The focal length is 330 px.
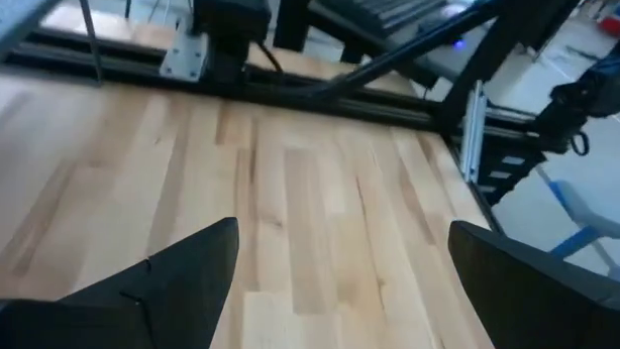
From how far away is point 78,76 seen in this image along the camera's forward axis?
0.416 metres

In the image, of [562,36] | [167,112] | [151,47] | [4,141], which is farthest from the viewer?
[562,36]

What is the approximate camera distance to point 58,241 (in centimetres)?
27.5

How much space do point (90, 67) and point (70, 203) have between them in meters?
0.204

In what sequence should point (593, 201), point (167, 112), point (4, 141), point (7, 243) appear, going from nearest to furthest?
point (7, 243) → point (4, 141) → point (167, 112) → point (593, 201)

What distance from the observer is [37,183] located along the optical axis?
30.6 centimetres

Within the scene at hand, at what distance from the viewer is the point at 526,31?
42.1 cm

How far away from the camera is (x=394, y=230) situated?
0.381 meters

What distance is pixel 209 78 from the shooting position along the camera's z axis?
1.479ft

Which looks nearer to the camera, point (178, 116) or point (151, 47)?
point (178, 116)

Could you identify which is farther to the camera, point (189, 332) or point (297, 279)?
point (297, 279)

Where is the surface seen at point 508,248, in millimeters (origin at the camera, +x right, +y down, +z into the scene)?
(50, 19, 81)

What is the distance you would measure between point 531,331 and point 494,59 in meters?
0.479

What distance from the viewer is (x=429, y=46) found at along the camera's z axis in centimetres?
43.5

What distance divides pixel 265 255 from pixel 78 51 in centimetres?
37.1

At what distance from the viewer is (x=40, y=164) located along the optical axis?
32.0cm

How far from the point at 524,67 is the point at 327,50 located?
3.431m

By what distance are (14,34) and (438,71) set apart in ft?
1.895

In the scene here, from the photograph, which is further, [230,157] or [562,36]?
[562,36]

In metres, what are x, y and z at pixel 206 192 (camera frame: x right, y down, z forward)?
(-0.110, 0.019, 0.349)

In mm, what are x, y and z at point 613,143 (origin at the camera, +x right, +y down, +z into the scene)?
(2421, -246, 2540)

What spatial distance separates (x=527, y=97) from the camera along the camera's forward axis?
8.995 feet

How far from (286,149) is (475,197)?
277mm
